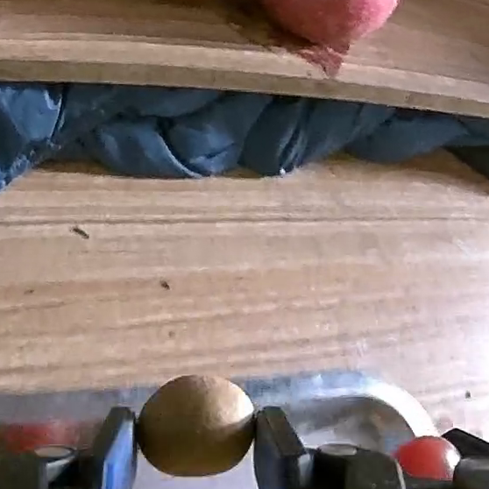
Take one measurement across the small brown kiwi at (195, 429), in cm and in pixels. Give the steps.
Real size ≈ 2.2 cm
Edges: (192, 475), (199, 375)
Size in pixels = √((199 − 192)² + (475 − 375)²) = 100 px
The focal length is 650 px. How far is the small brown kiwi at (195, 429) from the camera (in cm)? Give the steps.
Depth = focal length × real size / size in pixels = 650 × 2.2 / 100 = 14.3 cm
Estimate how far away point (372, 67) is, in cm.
29.6
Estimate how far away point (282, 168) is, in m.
0.326
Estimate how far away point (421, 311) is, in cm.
30.6
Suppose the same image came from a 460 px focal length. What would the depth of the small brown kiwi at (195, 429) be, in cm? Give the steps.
Depth = focal length × real size / size in pixels = 460 × 2.2 / 100 = 10.1 cm
